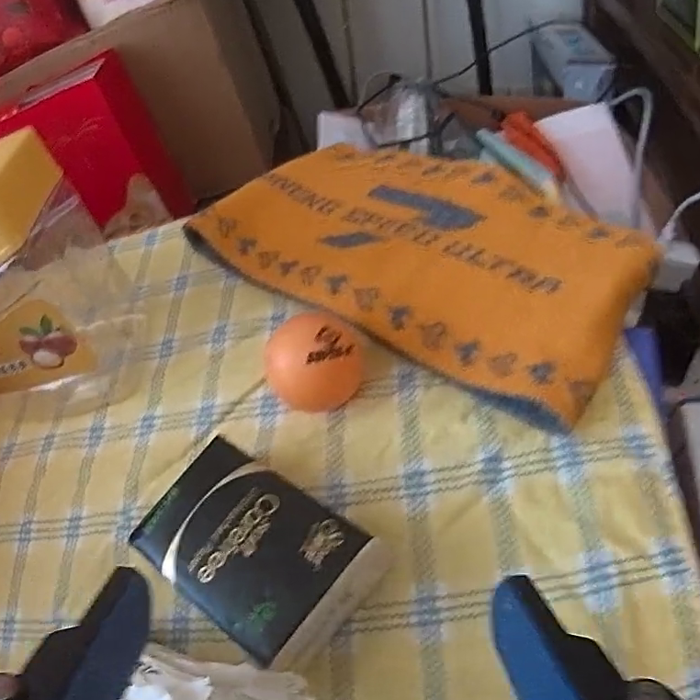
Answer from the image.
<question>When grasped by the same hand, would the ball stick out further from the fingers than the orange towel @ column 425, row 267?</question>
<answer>No.</answer>
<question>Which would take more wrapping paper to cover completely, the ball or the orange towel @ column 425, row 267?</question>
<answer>The orange towel.</answer>
